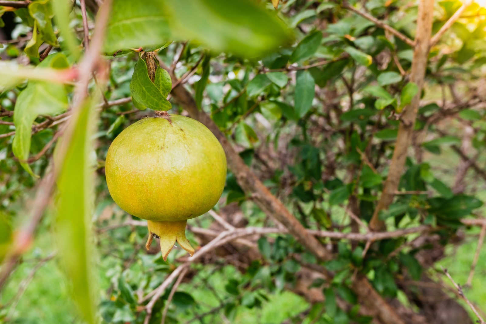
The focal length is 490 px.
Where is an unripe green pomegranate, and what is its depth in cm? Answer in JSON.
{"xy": [166, 174], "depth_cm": 33.8}
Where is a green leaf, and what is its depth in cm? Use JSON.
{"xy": [37, 107], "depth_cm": 27.2}
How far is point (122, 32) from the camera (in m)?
0.263
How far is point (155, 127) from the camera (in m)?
0.358
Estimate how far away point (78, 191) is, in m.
0.203
